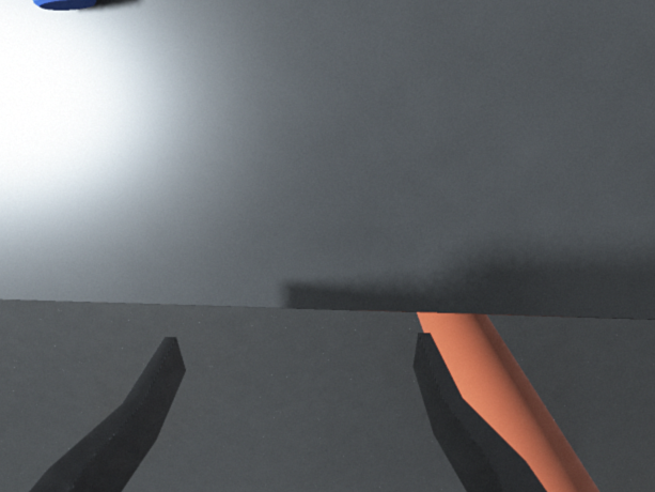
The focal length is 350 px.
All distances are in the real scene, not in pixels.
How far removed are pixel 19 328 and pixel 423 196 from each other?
141.0 centimetres

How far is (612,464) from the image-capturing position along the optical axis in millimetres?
1419

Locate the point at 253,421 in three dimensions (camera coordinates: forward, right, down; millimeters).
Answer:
(1296, -276, 657)

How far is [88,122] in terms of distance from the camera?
134 millimetres

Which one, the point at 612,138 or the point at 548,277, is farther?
the point at 548,277

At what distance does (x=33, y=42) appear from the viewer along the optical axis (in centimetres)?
12.1

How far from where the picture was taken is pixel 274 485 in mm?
1489

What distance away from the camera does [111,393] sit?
1224 mm

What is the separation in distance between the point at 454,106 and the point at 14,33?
0.521ft

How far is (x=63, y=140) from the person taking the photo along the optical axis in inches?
5.39

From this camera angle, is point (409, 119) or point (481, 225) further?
point (481, 225)

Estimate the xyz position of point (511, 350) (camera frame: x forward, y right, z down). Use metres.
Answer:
(1.132, 0.595, 0.337)

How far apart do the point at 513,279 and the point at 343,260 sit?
82 mm

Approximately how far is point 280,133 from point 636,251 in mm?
168

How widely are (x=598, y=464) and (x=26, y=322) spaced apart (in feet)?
7.115

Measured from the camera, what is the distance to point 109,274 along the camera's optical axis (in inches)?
6.53

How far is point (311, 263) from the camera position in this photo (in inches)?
6.43

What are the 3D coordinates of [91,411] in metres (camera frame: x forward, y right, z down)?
(1.269, -0.869, 0.606)

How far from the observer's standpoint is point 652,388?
1.215 m

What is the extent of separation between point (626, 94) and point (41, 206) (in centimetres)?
23.9

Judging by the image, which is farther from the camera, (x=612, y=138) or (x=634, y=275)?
(x=634, y=275)
